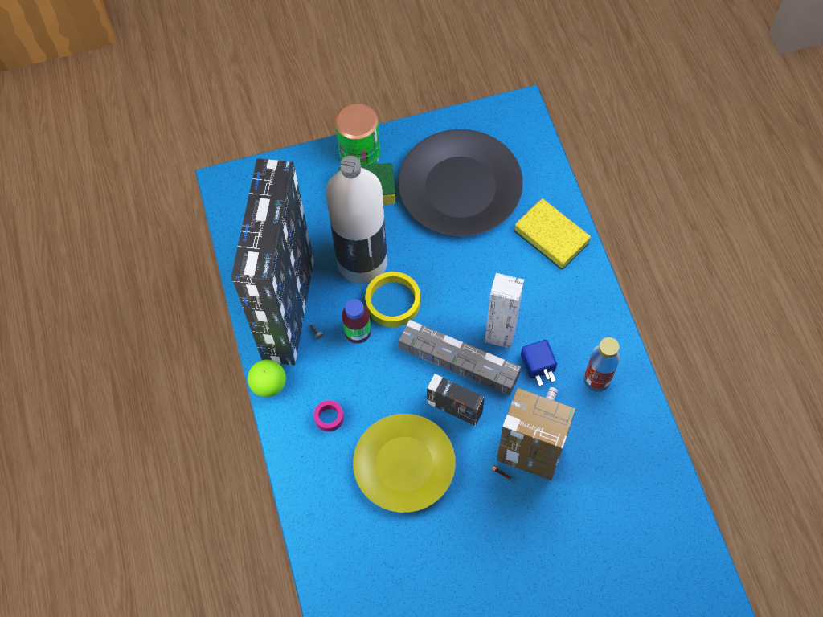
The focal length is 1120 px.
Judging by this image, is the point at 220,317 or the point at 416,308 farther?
the point at 220,317

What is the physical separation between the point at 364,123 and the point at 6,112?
4.632 ft

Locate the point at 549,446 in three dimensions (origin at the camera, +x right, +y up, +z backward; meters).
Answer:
(0.201, -0.201, -1.630)

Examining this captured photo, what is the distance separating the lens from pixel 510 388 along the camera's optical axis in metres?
1.80

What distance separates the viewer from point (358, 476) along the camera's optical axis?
176.2 centimetres

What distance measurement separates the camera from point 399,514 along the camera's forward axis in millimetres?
1750

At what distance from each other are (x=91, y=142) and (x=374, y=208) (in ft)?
4.67

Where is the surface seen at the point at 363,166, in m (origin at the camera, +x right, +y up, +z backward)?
(-0.085, 0.251, -1.974)

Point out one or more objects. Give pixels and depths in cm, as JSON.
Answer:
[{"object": "can", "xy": [358, 133], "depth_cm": 192.1}, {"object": "box", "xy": [503, 310], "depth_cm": 174.0}]

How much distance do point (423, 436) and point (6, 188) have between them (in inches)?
61.27

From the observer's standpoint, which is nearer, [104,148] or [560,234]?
[560,234]

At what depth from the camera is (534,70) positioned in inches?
116.32

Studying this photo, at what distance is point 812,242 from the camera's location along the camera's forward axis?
272.4 centimetres

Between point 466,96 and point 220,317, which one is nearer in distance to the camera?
point 220,317

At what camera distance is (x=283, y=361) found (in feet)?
6.08

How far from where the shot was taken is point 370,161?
199.8 centimetres

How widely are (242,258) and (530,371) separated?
1.713 feet

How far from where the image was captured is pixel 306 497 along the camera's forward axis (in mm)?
1764
